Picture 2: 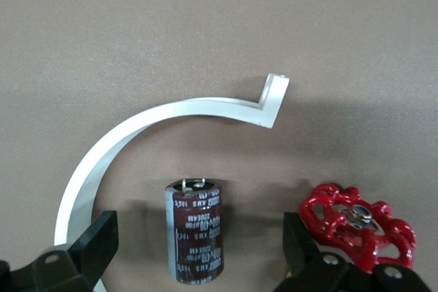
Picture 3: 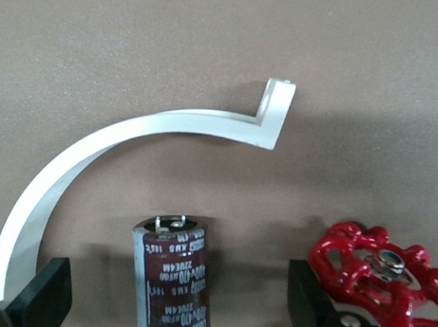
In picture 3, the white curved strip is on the left.
